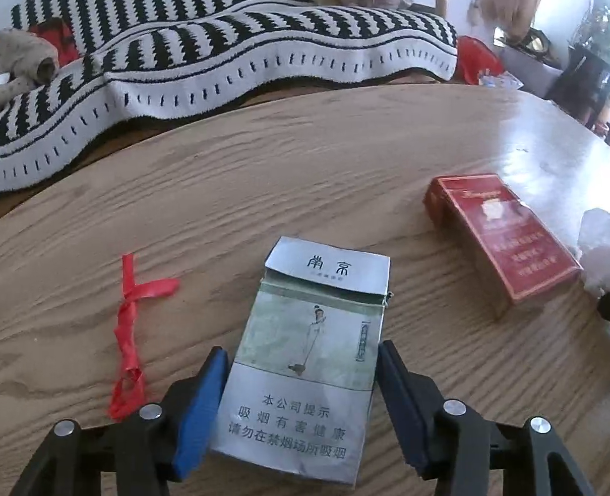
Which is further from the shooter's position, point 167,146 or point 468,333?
point 167,146

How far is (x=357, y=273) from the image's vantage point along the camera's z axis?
13.6 centimetres

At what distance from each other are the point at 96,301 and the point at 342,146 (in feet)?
0.663

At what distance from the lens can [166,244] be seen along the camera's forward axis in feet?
0.556

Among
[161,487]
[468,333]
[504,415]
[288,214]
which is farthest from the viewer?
[288,214]

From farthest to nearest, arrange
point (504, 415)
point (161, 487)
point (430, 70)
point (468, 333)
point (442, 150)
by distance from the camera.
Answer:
point (430, 70) → point (442, 150) → point (468, 333) → point (504, 415) → point (161, 487)

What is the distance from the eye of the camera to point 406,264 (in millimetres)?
157

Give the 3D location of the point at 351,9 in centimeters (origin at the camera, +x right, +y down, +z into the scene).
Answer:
(13.9, -70.7, 71.2)

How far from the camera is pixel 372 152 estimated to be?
22.8 centimetres

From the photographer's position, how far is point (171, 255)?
0.164 metres

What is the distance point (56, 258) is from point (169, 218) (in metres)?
0.093

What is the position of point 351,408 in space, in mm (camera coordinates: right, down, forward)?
(17, 57, 99)

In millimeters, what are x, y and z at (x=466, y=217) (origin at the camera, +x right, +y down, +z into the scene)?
(85, -17, 148)

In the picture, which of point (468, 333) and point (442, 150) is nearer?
point (468, 333)

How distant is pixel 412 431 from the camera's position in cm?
7.1

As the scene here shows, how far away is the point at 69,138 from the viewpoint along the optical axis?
1.678 ft

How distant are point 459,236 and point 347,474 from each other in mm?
131

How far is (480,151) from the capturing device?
0.240 m

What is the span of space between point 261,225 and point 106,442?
138 mm

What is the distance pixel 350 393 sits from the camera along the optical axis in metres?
0.102

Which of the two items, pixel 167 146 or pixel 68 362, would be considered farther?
pixel 167 146

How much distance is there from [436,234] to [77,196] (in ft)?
0.904

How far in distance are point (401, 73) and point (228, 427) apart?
94.9 centimetres
